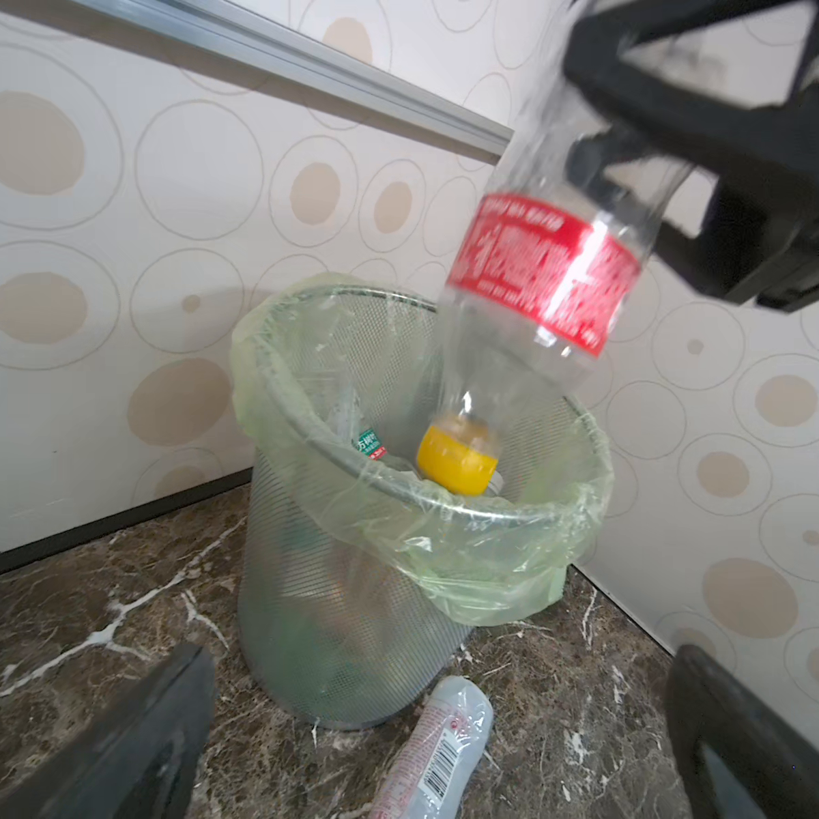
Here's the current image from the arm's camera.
(1) Give me the range from the camera to the bottle located at 540,284. Roughly is fine.
Solution: 0.14 m
(2) From the fingertips, how far forward (along the gripper axis) is the bin located at 497,560? Roughly is fine.
Solution: 0.12 m
(3) In gripper terms, how much left/right and up/down until the tool tip points at the bottle located at 540,284? Roughly is fine.
Solution: 0.03 m to the right, 0.06 m up
(4) Is the bin located at 497,560 on the gripper's right or left side?
Solution: Right
